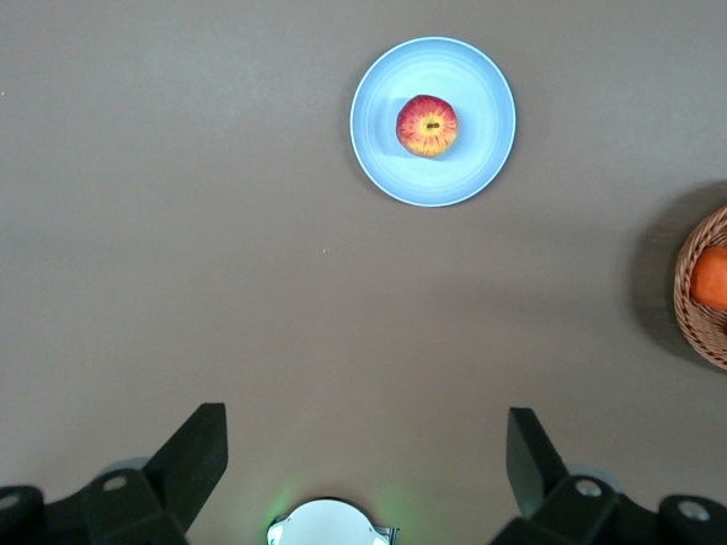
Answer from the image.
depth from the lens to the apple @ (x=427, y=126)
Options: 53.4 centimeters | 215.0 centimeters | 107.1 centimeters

53.4 centimeters

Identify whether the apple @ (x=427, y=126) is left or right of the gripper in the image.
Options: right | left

right

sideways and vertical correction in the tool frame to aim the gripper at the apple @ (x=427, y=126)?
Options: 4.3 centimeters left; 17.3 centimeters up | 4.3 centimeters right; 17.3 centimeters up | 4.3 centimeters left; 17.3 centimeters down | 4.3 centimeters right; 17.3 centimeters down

4.3 centimeters right; 17.3 centimeters up

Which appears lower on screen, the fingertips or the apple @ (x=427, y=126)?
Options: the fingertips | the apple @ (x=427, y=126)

the fingertips

